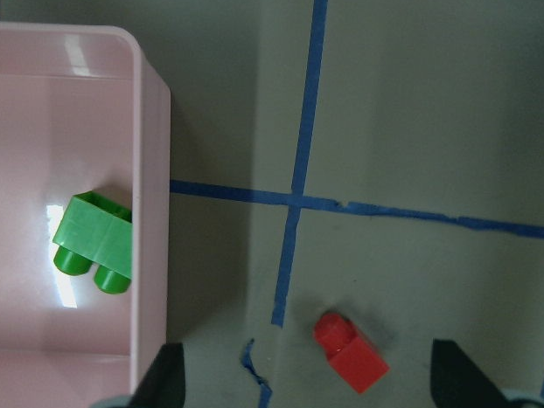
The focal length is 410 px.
How far is it from the red brick near column 347, row 350 over to the green brick near column 91, row 245? In centimeters, please. Return JSON.
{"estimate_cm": 19.9}
Guess how far the green brick near column 91, row 245 is from the lens. In centimeters, please. Return JSON.
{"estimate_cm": 28.4}
From this vantage point, how far off is the point at column 489, row 273? In centimeters, please. Return JSON.
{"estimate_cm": 32.8}
Tell me the distance from the viewpoint to the point at column 282, row 13. In centimeters, please. Return JSON.
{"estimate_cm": 30.0}
